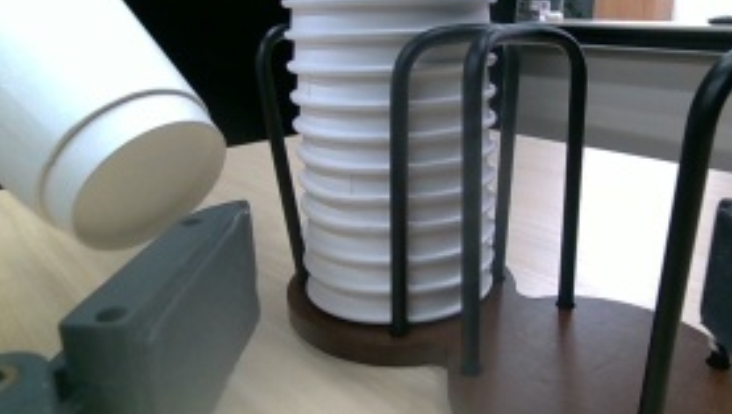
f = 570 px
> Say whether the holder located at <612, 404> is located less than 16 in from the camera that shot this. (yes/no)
yes
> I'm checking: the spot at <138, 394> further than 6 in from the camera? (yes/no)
no
